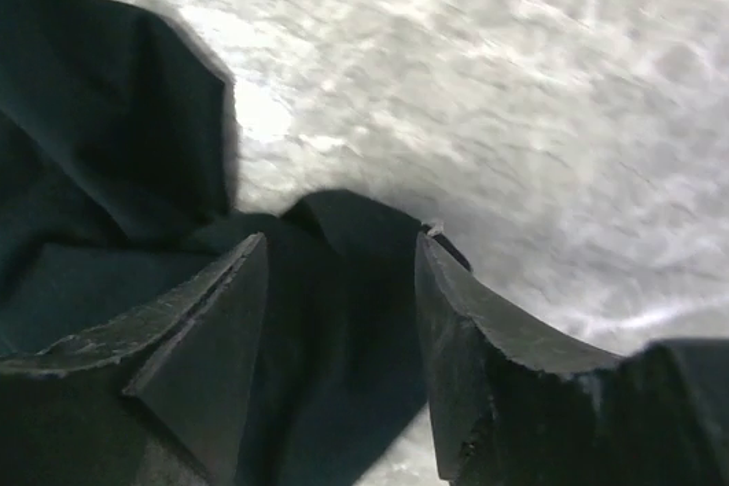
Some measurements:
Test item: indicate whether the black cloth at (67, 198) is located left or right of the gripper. left
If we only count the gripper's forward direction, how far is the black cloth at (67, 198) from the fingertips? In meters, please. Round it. 0.04
